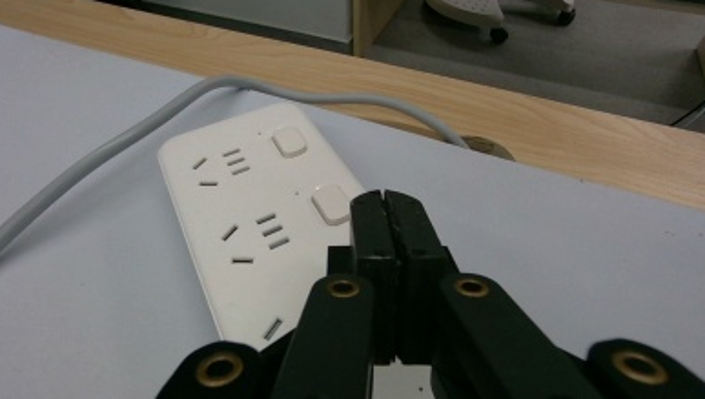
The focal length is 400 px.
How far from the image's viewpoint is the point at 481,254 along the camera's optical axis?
0.576ft

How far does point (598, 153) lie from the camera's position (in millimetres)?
250

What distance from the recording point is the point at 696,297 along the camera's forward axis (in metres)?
0.161

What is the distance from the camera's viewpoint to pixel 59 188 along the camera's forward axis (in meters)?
0.188

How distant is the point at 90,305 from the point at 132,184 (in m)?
0.067

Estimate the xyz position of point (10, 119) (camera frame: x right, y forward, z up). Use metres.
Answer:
(-0.210, 0.238, 0.049)

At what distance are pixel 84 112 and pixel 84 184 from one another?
0.068 m

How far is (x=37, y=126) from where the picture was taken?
0.233m

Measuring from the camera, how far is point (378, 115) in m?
0.267

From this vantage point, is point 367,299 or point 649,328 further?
point 649,328

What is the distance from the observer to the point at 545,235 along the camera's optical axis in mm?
182

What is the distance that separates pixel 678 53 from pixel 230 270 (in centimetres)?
198.2

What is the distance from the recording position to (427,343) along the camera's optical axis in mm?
76

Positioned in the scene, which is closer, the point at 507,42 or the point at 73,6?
the point at 73,6

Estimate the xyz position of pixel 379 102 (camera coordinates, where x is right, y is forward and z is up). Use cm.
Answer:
(1.9, 27.0, 6.6)

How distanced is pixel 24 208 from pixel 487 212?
0.715 feet

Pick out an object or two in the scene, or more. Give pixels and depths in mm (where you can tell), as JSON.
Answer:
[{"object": "switch", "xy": [330, 203], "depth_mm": 154}, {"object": "cord", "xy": [71, 175]}, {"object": "power strip", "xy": [243, 226], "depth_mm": 148}]

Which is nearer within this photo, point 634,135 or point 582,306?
point 582,306
